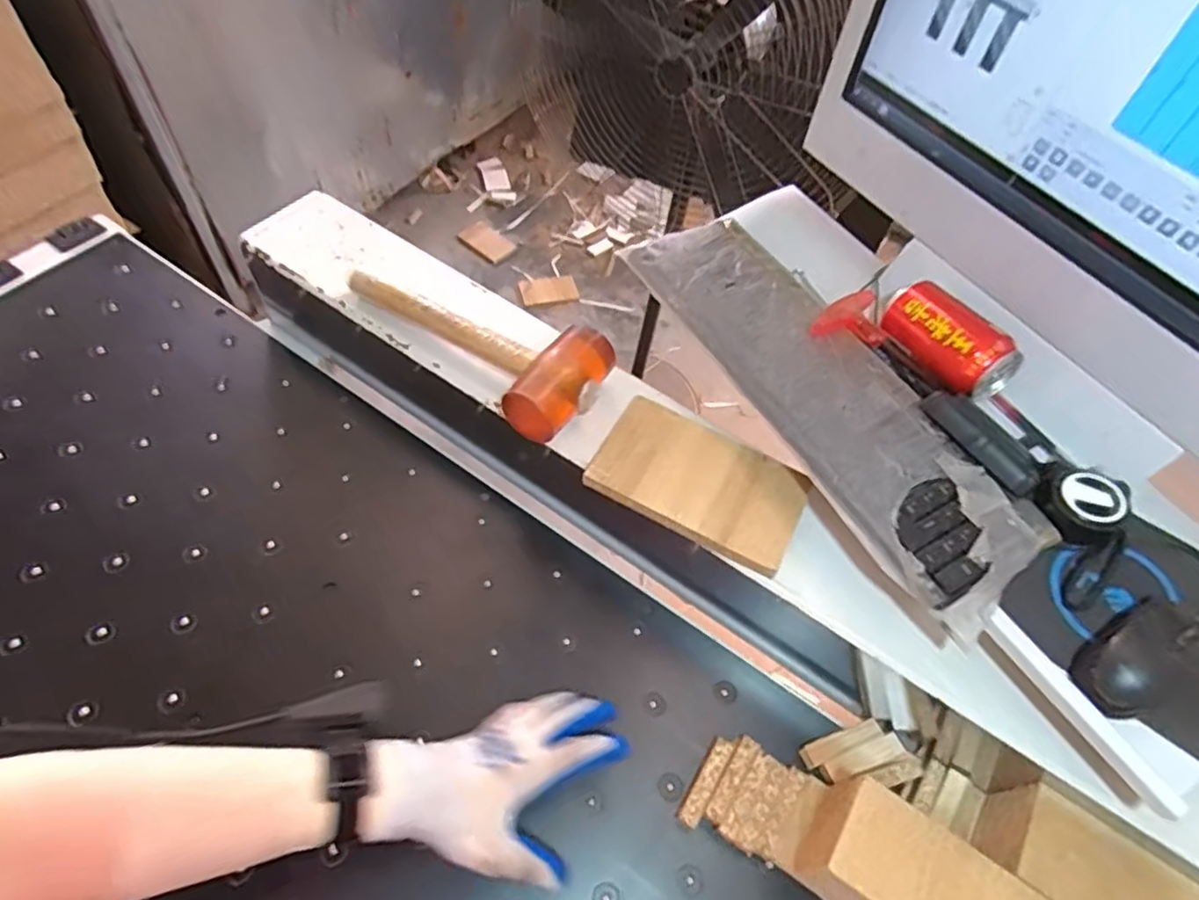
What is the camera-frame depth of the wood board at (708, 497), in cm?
60.7
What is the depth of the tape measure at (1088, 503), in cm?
55.0
